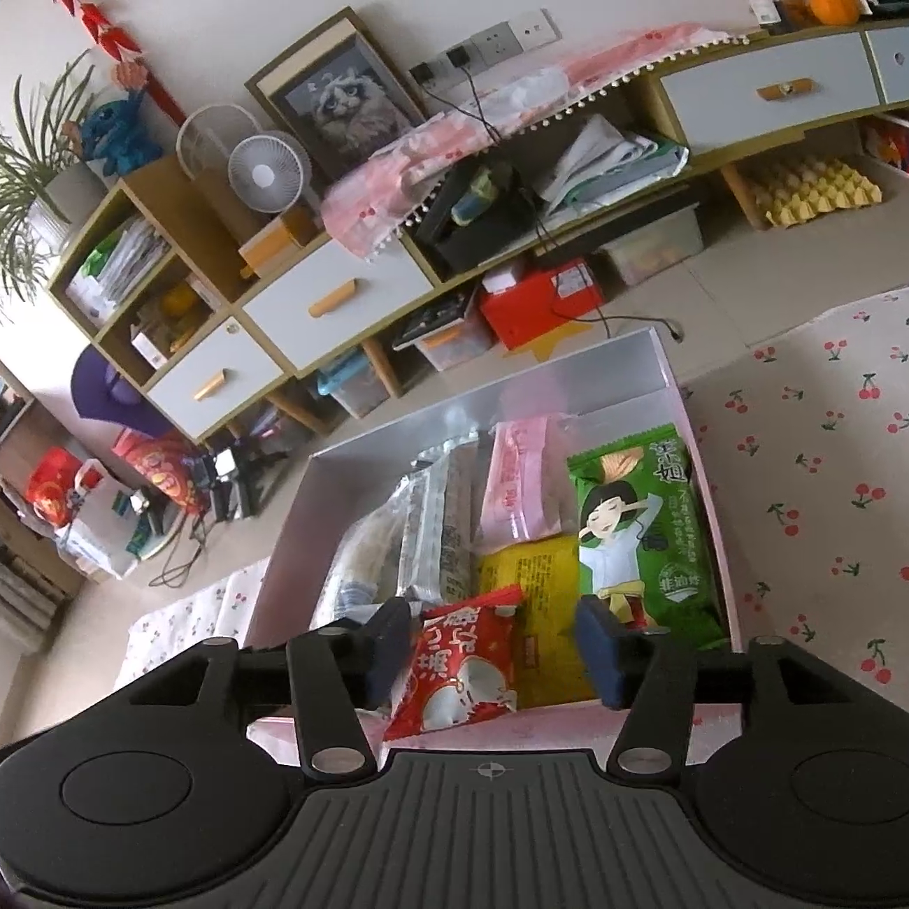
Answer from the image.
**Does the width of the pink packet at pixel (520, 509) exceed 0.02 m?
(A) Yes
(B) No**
(A) Yes

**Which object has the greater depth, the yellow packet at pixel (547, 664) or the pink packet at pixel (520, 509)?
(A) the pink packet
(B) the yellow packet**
(A) the pink packet

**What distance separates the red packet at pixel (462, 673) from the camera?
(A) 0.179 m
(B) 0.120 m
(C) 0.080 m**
(A) 0.179 m

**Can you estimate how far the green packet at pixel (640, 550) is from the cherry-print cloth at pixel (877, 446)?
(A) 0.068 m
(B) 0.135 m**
(B) 0.135 m

